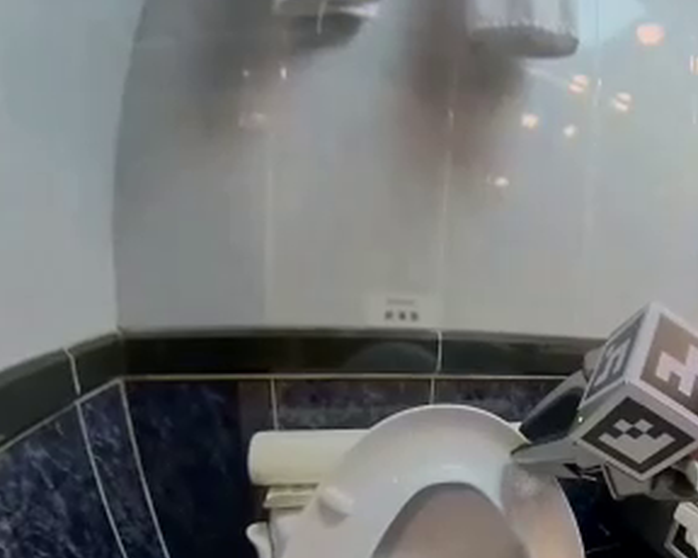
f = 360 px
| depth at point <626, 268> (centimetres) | 51 |
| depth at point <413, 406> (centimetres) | 51 |
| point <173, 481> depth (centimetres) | 51 |
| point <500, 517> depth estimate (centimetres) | 28 |
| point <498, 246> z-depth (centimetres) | 51 |
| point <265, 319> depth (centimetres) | 51 |
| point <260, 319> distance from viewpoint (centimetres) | 51 |
